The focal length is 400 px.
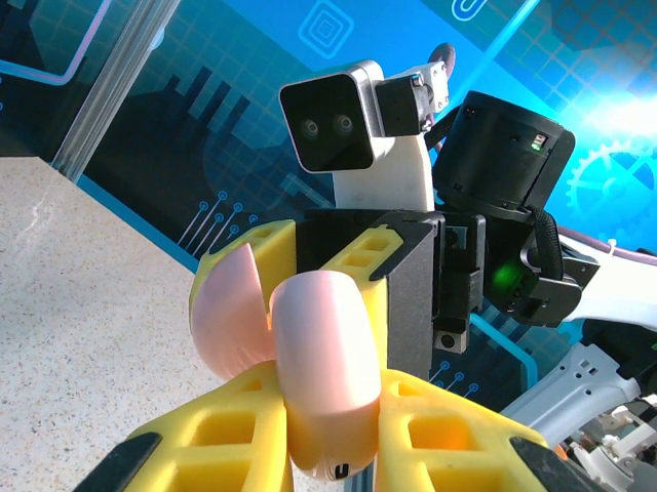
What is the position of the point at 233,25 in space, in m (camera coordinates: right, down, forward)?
(-0.163, -0.380, 0.683)

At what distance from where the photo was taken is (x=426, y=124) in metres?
0.164

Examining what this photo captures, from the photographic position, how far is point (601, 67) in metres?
0.630

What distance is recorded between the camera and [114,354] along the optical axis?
18.06 inches

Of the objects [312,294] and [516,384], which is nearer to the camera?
[312,294]

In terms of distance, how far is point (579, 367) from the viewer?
1.391ft

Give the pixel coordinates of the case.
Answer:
(323, 359)

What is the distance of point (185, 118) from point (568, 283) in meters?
0.683

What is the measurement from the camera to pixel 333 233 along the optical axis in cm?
18.8

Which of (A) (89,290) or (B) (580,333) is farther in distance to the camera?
(B) (580,333)

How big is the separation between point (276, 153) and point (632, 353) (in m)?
0.585

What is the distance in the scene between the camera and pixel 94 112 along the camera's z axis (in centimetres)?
71.7

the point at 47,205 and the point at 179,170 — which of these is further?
the point at 179,170

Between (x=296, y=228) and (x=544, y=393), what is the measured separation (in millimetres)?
401

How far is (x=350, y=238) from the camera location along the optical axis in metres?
0.183

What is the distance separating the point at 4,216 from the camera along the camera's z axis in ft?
1.724

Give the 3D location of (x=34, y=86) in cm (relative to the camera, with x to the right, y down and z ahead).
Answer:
(-44.5, -24.1, 59.9)

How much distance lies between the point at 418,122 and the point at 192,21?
0.686 m
